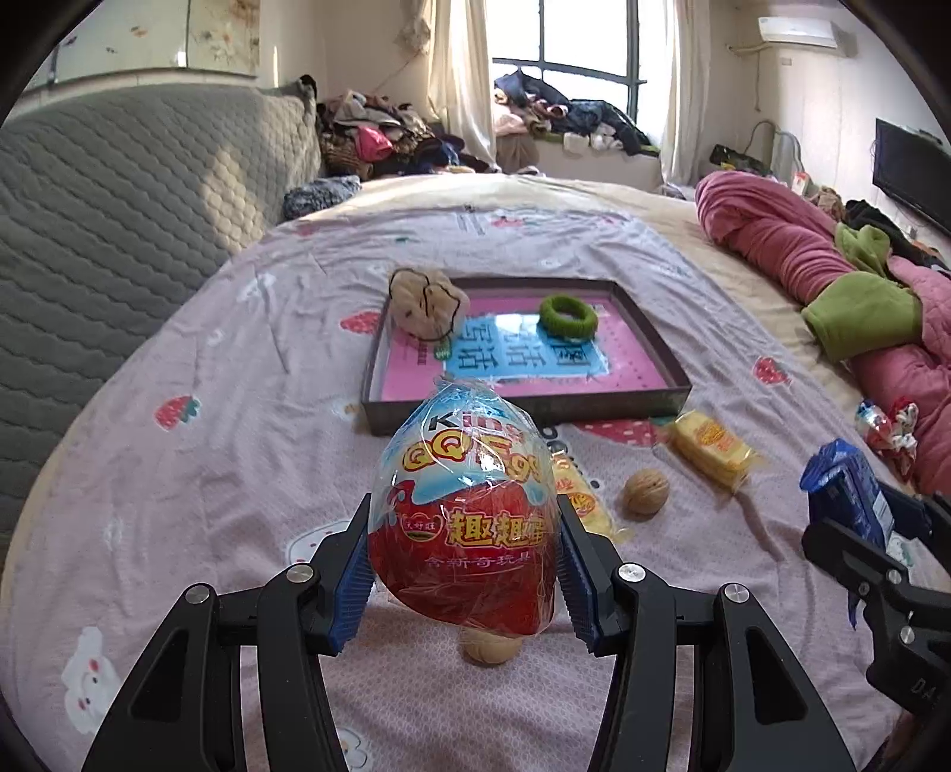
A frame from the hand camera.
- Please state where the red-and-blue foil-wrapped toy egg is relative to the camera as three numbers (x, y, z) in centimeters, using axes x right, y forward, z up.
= (-0.1, 7.9, -2.6)
